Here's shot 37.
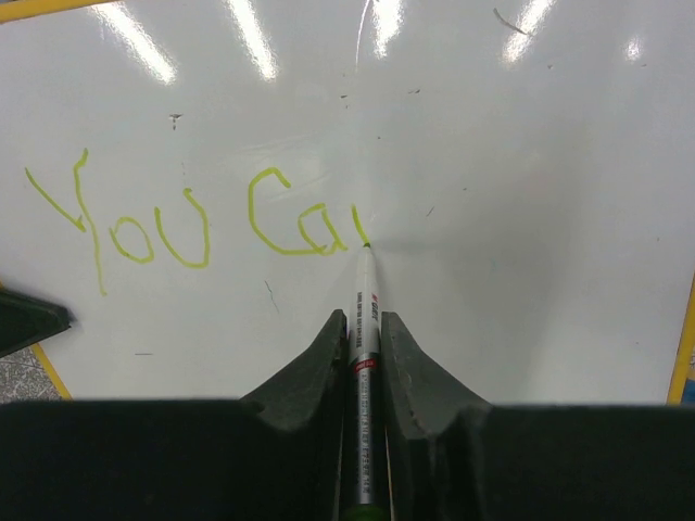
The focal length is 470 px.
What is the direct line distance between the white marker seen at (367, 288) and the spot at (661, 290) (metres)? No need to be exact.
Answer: 0.13 metres
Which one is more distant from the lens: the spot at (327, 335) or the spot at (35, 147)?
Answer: the spot at (35, 147)
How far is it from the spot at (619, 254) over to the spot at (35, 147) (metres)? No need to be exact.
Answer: 0.26 metres
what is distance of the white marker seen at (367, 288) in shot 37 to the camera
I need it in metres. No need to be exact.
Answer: 0.17 metres
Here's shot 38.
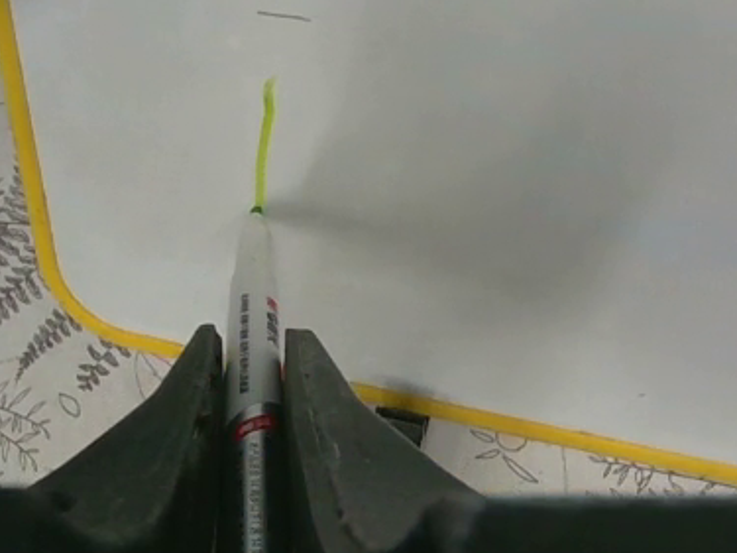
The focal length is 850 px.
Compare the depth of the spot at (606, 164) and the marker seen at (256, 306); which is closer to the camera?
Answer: the marker seen at (256, 306)
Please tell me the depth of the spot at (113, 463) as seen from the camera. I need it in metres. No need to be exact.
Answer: 0.08 metres
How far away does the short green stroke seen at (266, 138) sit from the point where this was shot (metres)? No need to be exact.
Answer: 0.19 metres
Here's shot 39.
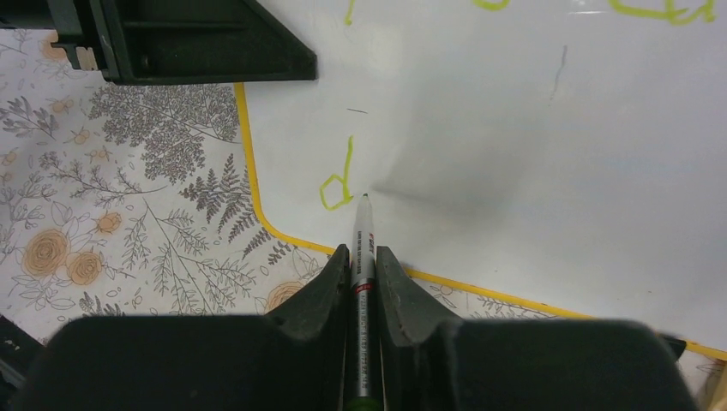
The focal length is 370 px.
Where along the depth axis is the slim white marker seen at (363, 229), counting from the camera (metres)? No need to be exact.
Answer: 0.16 metres
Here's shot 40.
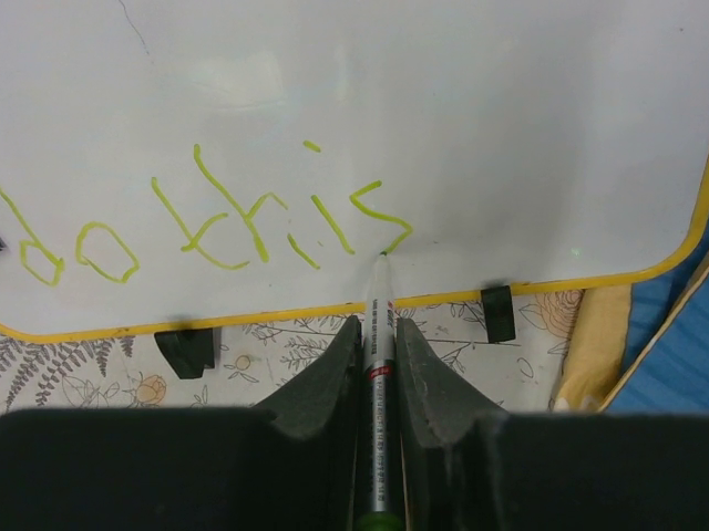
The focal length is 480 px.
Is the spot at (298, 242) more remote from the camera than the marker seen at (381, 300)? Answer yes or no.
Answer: yes
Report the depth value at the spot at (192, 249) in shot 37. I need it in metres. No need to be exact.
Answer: 0.23 metres
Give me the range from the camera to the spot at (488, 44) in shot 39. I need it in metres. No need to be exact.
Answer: 0.15 metres
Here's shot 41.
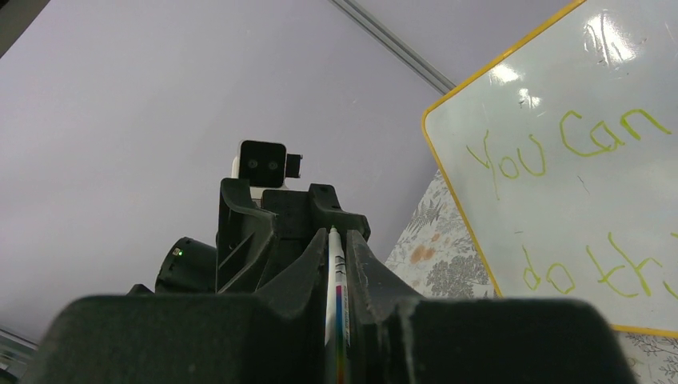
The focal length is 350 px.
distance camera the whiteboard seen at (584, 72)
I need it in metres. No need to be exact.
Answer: 0.27 metres
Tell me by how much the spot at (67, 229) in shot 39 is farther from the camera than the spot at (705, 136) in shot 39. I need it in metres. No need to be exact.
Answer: 0.15 metres
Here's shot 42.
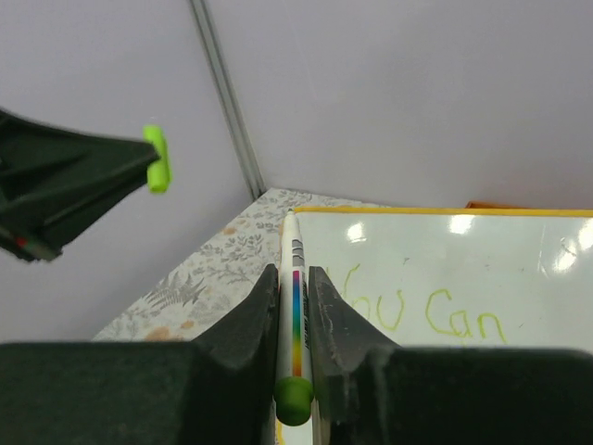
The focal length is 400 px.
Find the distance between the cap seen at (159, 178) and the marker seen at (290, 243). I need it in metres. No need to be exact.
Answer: 0.11 metres
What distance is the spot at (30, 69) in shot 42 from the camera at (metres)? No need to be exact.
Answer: 0.61 metres
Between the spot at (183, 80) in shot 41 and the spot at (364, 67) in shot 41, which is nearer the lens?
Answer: the spot at (183, 80) in shot 41
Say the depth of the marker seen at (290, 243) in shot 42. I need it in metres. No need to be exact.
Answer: 0.16 metres
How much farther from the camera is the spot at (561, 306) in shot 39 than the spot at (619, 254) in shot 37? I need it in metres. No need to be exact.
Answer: 0.05 metres
